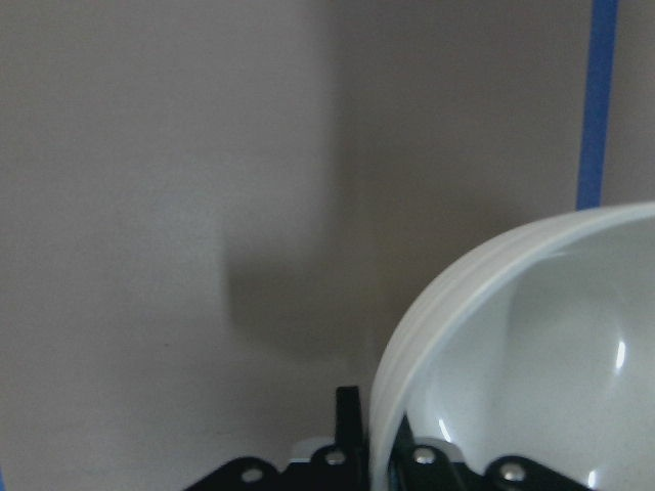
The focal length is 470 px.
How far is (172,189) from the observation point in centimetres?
16.7

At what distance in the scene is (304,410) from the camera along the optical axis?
0.622ft

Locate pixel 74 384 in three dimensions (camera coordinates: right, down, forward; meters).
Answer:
(-0.096, 0.051, 0.178)

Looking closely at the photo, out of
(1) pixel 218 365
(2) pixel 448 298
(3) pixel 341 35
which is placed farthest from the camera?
(1) pixel 218 365

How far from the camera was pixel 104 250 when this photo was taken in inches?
6.65

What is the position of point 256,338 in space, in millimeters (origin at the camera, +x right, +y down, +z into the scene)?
(-28, 35, 181)

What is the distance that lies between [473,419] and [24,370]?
0.557ft

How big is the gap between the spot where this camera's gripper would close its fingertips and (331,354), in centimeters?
3.2

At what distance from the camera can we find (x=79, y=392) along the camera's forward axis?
17.9cm

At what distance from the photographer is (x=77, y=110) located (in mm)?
158

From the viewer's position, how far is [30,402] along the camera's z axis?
0.178 m

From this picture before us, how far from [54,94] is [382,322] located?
140mm

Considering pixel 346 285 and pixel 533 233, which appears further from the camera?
pixel 346 285

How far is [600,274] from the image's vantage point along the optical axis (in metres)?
0.168

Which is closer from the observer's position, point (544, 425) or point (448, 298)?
point (448, 298)

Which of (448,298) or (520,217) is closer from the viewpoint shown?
(448,298)

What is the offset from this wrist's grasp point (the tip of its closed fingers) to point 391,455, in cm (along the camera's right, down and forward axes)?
(0.3, -0.6, -4.4)

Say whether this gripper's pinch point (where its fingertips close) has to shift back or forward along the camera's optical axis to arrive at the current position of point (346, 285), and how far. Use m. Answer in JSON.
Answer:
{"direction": "forward", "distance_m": 0.020}

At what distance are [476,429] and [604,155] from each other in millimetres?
115

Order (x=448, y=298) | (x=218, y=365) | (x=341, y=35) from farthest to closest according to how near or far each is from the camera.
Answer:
(x=218, y=365) > (x=341, y=35) > (x=448, y=298)

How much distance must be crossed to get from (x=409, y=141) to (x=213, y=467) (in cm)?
14.9

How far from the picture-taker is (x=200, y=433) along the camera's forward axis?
0.614 ft

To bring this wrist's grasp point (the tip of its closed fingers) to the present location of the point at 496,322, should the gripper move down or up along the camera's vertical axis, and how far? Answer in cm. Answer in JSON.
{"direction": "up", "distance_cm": 2.9}

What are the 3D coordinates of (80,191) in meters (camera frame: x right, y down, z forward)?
(-0.086, -0.019, 0.164)

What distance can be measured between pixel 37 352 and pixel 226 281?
2.92 inches

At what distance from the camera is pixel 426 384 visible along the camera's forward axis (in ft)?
0.586

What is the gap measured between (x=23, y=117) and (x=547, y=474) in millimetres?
184
